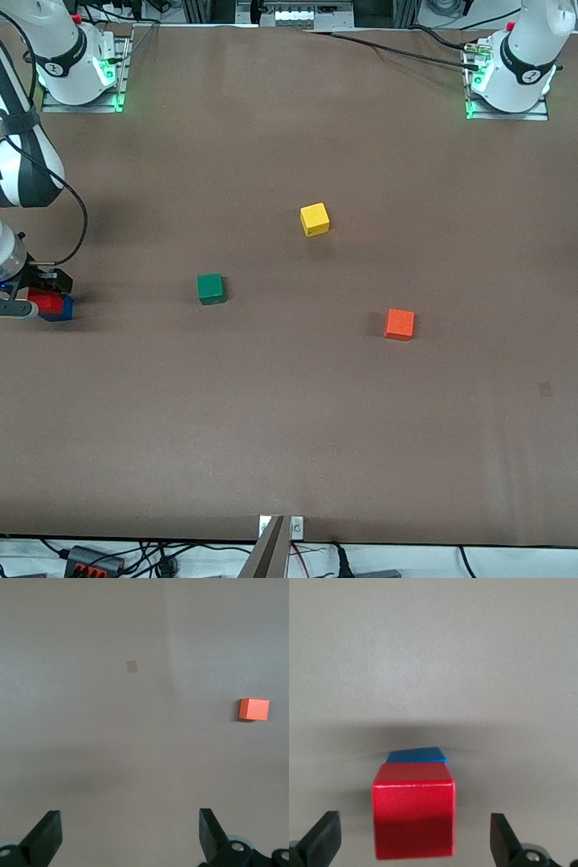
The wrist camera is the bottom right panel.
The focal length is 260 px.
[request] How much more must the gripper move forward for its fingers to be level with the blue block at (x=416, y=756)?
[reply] About 5.6 cm.
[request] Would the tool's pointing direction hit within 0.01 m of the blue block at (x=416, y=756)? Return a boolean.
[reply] False
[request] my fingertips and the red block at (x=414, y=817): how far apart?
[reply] About 1.4 cm.
